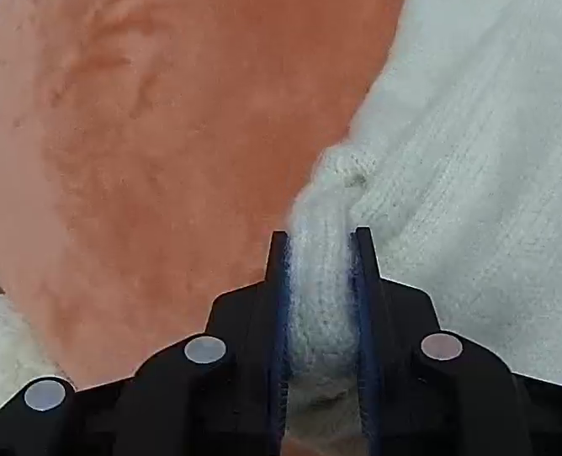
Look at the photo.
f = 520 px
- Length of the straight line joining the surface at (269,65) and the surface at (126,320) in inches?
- 5.3 in
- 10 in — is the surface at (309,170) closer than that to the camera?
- yes
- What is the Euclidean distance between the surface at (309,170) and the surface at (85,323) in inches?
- 5.2 in
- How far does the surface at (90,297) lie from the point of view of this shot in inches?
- 9.5 in
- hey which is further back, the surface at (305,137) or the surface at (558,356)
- the surface at (305,137)
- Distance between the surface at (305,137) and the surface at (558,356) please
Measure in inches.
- 5.1 in
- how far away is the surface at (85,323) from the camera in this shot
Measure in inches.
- 9.4 in
